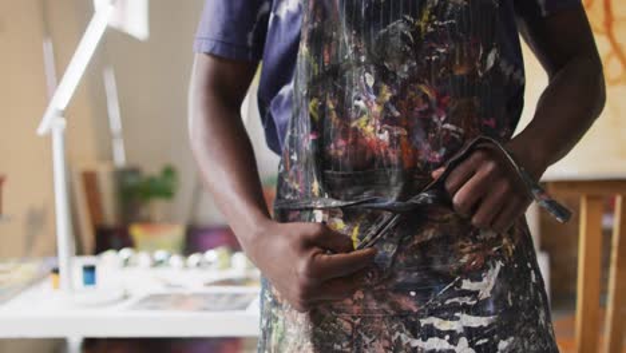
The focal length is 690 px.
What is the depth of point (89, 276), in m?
1.479
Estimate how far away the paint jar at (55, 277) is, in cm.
153.8
